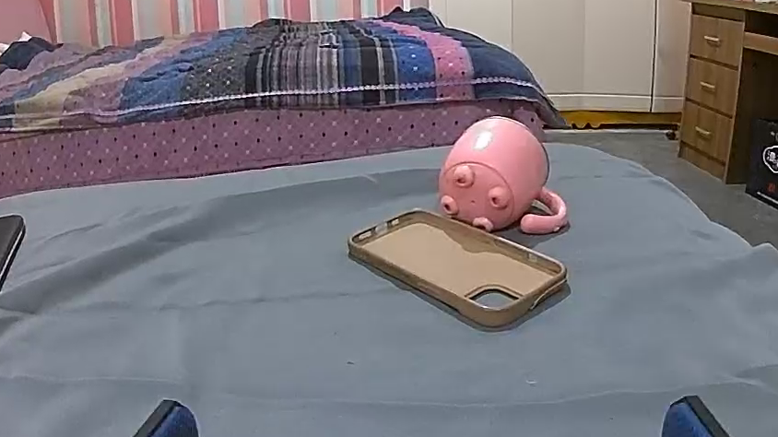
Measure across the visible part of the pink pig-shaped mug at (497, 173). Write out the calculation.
True size ≈ 8.6 cm
Edges: (440, 168), (548, 178)
Size in the image = √((548 − 440)² + (178 − 168)²) = 108 px
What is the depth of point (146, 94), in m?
1.203
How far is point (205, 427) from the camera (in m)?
0.240
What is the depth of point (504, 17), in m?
2.548
